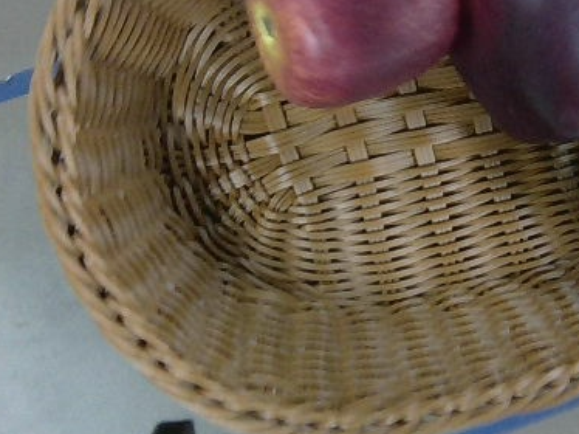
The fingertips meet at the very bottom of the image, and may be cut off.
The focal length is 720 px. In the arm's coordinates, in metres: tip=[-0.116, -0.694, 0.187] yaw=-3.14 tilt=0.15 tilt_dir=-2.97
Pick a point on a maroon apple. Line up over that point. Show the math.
Maroon apple: at (548, 51)
Going straight down, the gripper lands at: (330, 267)
Gap right in the image: about 0.070 m
Gap up in the image: about 0.090 m
Image right, in the arm's axes = (cos(yaw), sin(yaw)) = (cos(-3.14), sin(-3.14)) = (-1.000, -0.002)
Image up, in the arm's axes = (-sin(yaw), cos(yaw)) = (0.002, -1.000)
Move = gap right * image right + gap up * image up = 0.070 * (-1.000, -0.002) + 0.090 * (0.002, -1.000) = (-0.070, -0.090) m
New position = tip + move = (-0.116, -0.694) + (-0.070, -0.090) = (-0.186, -0.784) m
Length of the move = sqrt((-0.070)^2 + (-0.090)^2) = 0.114 m
Already lined up (within 0.02 m)? 0.114 >= 0.02, so no
